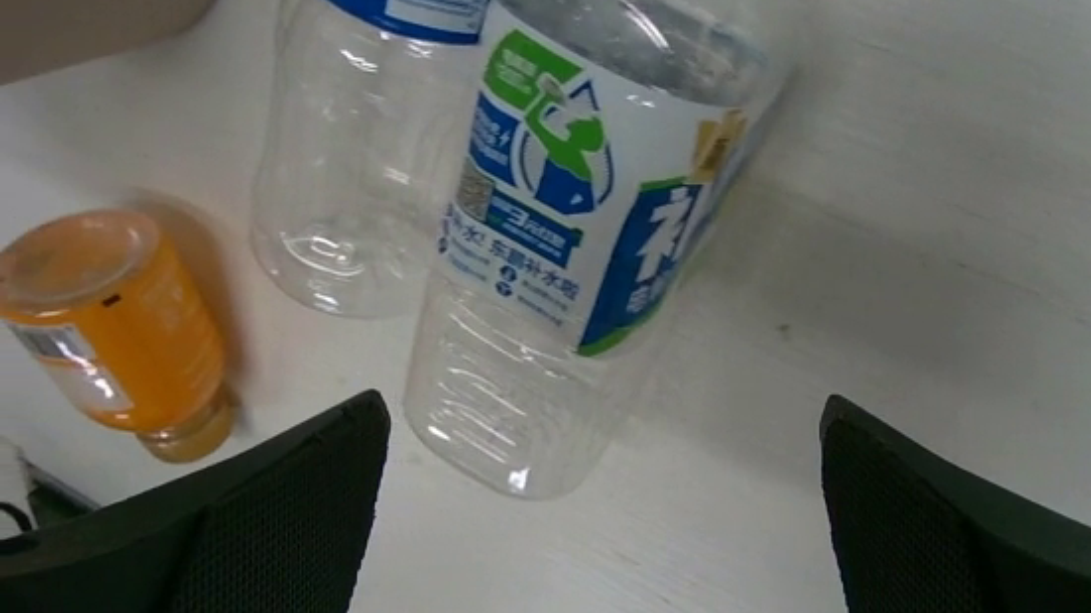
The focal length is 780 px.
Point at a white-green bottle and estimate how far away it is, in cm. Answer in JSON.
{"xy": [641, 38], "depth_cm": 15.5}
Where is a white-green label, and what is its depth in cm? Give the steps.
Location: (598, 177)
Edges: (469, 153), (701, 236)
Apparent size = √((701 - 469)² + (236 - 153)²) = 246 px
Real size ≈ 5.8 cm
Distance = focal length × real size / apparent size = 780 × 5.8 / 246 = 18.4 cm
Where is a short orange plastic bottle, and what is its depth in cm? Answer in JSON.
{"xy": [100, 296], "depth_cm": 28.7}
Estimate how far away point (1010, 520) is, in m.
0.087
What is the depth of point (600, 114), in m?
0.162
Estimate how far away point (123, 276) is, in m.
0.294
